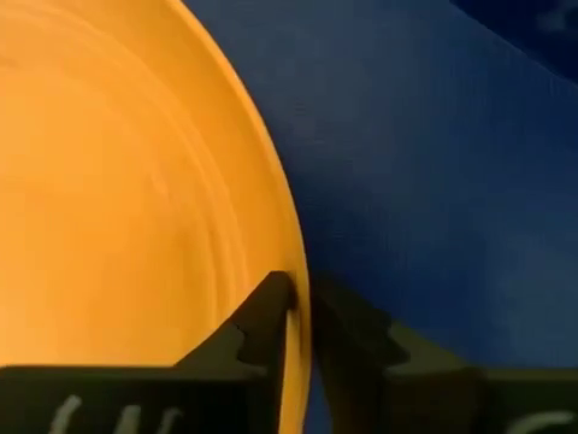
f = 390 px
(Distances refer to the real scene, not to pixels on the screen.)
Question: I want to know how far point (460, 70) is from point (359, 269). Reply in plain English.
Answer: Taking depth into account, point (460, 70) and point (359, 269) are 70 mm apart.

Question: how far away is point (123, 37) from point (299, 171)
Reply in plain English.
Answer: The Euclidean distance from point (299, 171) to point (123, 37) measures 68 mm.

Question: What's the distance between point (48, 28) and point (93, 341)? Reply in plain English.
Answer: A straight line from point (48, 28) to point (93, 341) would be 105 mm long.

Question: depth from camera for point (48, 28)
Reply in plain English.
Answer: The estimated depth of point (48, 28) from the camera is 119 mm.

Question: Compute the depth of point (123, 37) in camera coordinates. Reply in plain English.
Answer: In this image, the depth of point (123, 37) is roughly 114 mm.

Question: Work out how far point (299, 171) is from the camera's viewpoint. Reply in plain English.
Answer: Along the camera's viewing axis, point (299, 171) is 129 mm out.

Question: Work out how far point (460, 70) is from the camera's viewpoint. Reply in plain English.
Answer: Point (460, 70) lies at roughly 125 mm from the camera.

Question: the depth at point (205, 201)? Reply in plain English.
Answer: Point (205, 201) appears at a camera distance of 119 mm.

